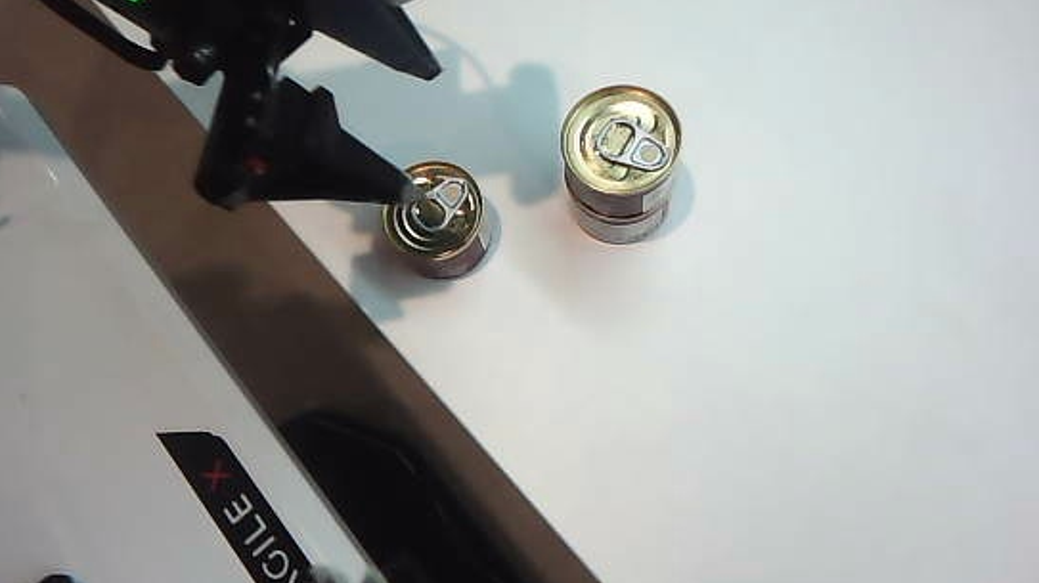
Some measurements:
- the top can at [620, 132] span across: 51 mm
